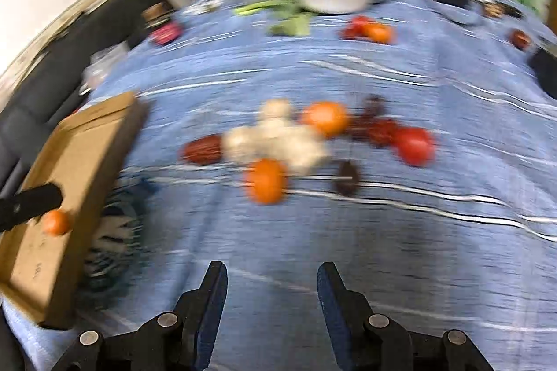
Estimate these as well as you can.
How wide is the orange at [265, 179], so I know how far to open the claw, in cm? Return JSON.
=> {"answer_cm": 2.9}
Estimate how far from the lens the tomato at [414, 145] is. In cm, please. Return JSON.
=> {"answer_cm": 17.2}
